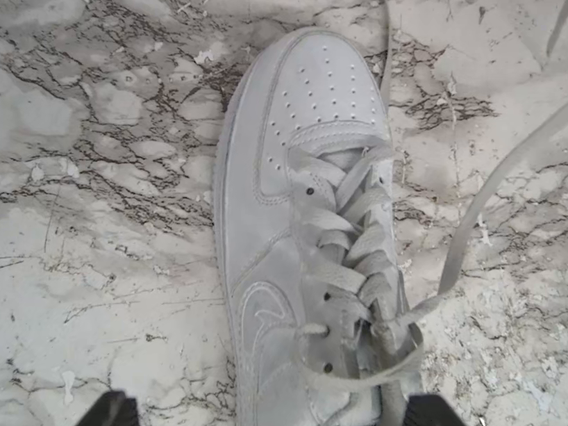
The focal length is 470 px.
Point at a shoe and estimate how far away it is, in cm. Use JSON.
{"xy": [326, 337], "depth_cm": 20.0}
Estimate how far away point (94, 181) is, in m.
0.28
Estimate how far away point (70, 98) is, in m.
0.29
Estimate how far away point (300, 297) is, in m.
0.21
